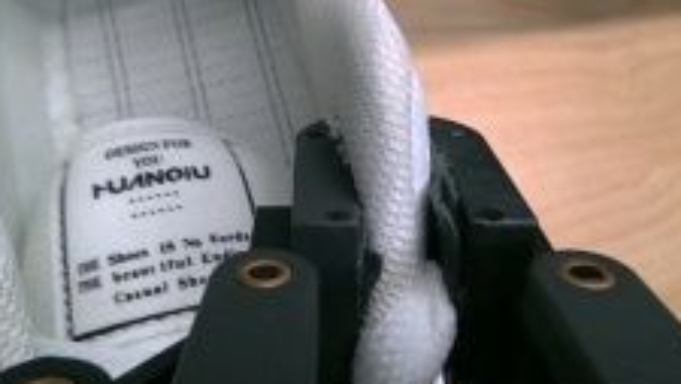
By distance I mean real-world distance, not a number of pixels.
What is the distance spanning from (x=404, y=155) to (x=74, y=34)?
0.102m

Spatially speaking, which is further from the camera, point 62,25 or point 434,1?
point 434,1

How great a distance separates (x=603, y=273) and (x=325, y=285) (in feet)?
0.106

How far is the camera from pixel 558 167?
0.276m

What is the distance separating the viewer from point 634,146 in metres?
0.297

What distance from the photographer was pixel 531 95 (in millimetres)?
286

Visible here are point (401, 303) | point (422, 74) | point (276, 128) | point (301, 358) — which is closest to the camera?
point (301, 358)

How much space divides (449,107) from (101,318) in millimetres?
193

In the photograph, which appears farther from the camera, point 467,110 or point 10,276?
point 467,110

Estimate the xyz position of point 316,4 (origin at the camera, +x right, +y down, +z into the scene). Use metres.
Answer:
(-0.004, -0.028, 0.098)

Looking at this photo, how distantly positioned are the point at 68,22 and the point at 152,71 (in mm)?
26

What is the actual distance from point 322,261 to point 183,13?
99 millimetres

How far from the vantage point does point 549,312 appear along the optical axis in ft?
0.232

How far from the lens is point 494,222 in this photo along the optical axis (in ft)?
0.258

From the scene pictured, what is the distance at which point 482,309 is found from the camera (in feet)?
0.268

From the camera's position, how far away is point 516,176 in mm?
266

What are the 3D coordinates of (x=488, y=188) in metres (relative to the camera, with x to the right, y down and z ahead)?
(0.019, 0.000, 0.086)

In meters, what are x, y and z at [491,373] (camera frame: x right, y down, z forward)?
(0.019, 0.023, 0.084)

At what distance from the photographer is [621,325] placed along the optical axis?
6.7 centimetres

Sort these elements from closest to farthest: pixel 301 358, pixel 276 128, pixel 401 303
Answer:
pixel 301 358 → pixel 401 303 → pixel 276 128

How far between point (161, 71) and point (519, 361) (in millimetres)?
106

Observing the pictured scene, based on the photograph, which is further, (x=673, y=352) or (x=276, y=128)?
(x=276, y=128)

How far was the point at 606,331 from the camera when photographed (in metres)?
0.066
